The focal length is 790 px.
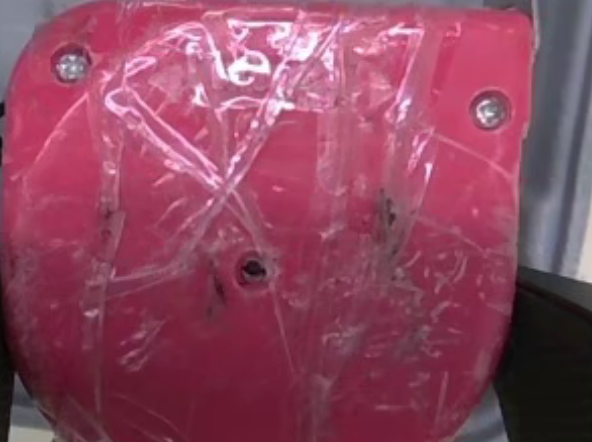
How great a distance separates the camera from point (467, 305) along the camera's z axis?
8.7 cm

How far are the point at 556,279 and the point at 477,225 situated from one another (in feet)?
0.051

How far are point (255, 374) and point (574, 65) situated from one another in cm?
7.7

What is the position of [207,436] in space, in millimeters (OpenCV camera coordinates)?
(-10, 23, 83)

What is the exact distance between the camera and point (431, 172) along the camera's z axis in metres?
0.086

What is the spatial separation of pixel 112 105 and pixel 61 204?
0.038ft

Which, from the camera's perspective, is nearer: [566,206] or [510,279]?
[510,279]

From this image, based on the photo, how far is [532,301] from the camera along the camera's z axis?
92mm

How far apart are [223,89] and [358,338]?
0.030 metres

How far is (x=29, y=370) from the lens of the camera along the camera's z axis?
82 mm

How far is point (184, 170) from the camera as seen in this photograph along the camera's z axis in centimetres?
8.1

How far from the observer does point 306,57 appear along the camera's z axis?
8.4 centimetres

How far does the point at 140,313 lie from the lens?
0.081m

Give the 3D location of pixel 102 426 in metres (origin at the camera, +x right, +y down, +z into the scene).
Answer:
(-0.021, 0.022, 0.081)

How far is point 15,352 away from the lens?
8.3 centimetres

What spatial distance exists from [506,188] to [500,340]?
0.017 metres

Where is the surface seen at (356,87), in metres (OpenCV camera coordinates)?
(0.006, -0.014, 0.084)

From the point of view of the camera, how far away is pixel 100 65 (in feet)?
0.265

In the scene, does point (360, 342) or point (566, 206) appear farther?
point (566, 206)
